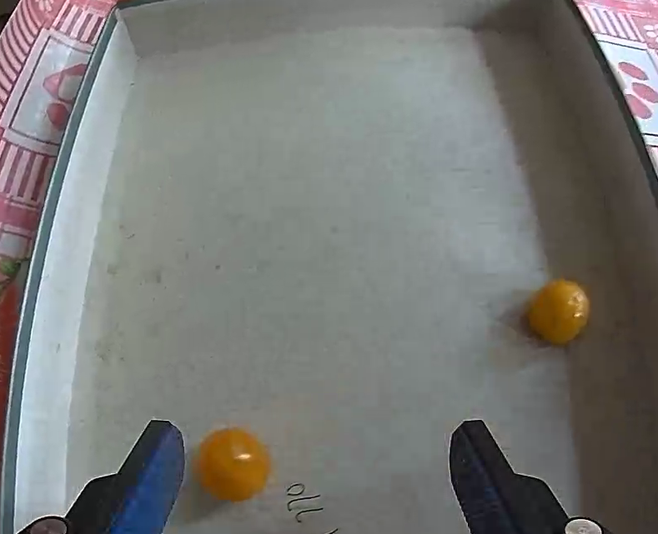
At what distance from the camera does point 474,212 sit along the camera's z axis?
0.18 meters

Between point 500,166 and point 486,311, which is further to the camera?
point 500,166

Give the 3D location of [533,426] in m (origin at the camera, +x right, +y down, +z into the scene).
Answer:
(0.064, 0.049, 0.146)

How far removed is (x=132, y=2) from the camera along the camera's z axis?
0.674ft

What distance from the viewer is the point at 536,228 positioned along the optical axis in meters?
0.17

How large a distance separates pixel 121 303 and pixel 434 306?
0.11 meters

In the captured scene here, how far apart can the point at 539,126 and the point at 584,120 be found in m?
0.02

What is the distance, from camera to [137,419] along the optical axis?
157mm

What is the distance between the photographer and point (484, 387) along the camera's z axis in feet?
0.50

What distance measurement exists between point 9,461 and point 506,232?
18.0cm

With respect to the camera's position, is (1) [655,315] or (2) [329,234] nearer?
(1) [655,315]

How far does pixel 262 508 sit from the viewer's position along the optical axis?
0.467 ft

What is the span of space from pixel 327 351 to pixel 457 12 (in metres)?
0.17

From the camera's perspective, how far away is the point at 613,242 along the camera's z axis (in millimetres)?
167

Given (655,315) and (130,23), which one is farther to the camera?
(130,23)

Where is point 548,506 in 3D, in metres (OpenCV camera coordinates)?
(0.039, 0.042, 0.079)

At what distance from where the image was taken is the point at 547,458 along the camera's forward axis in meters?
0.14

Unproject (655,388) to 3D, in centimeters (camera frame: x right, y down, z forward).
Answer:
(10.7, 3.8, 14.0)

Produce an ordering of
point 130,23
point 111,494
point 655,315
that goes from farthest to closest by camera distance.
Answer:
point 130,23 → point 655,315 → point 111,494

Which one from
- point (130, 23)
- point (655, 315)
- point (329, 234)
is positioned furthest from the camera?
point (130, 23)

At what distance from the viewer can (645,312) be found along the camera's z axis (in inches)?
5.84

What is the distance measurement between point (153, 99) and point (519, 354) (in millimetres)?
187

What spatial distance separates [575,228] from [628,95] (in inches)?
3.50
